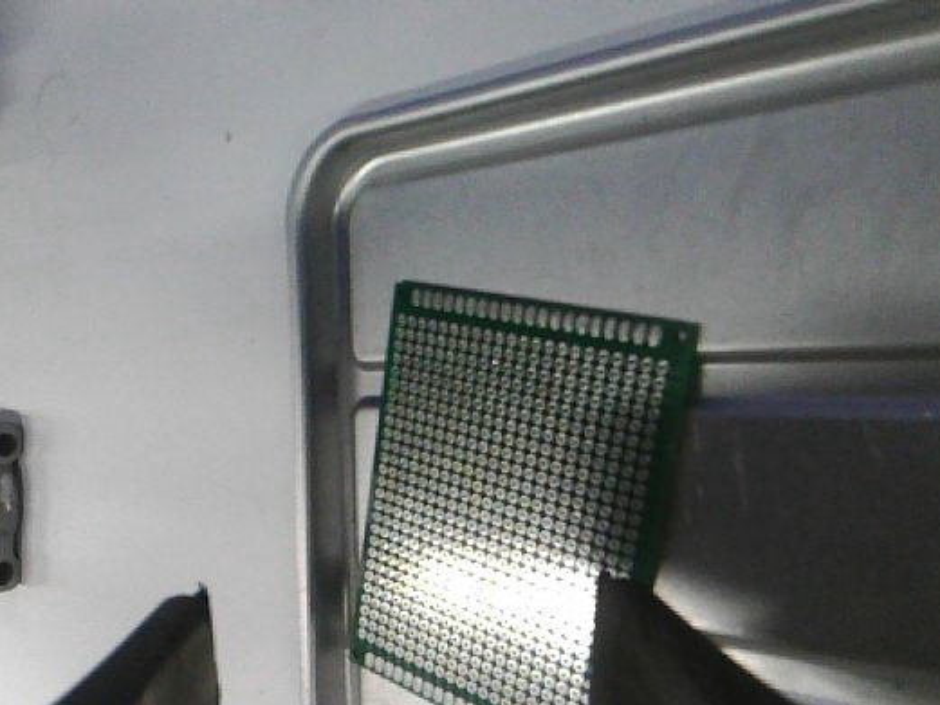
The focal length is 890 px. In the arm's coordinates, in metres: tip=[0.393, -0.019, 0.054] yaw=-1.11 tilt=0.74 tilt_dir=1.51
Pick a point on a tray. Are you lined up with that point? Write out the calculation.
Tray: at (753, 179)
Where the gripper would land, going straight down: (576, 591)
Offset right in the picture ≈ 0.031 m
Offset up in the picture ≈ 0.064 m
Picture right, in the arm's axes = (cos(yaw), sin(yaw)) = (cos(-1.11), sin(-1.11)) = (0.445, -0.896)
Picture up, in the arm's axes = (-sin(yaw), cos(yaw)) = (0.896, 0.445)
Move = offset right × picture right + offset up × picture up = 0.031 × (0.445, -0.896) + 0.064 × (0.896, 0.445) = (0.071, 0.001) m
Target = tip + move = (0.393, -0.019) + (0.071, 0.001) = (0.464, -0.018) m
Distance to move = √(0.071² + 0.001²) = 0.071 m
Lined up (within 0.02 m)? 0.071 ≥ 0.02, so no
